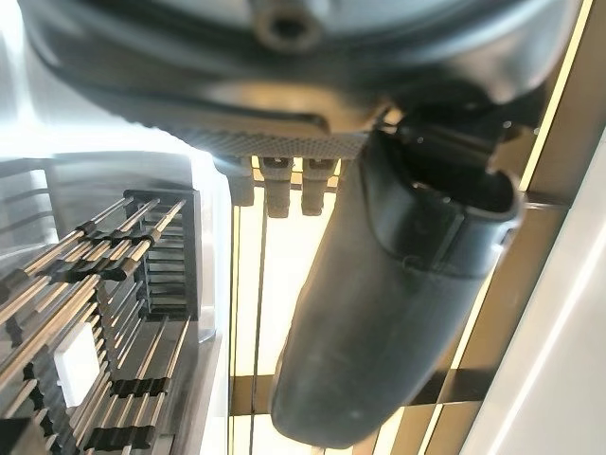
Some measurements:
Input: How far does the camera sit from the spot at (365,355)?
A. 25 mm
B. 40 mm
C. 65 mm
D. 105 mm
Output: C.
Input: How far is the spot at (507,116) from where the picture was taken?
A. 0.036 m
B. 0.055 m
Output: B.
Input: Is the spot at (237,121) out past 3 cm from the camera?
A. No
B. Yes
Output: B.
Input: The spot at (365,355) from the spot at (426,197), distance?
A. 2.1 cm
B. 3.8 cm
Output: B.
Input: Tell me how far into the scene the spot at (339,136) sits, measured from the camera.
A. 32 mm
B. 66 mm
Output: B.
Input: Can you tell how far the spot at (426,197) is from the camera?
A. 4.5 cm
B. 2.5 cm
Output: A.
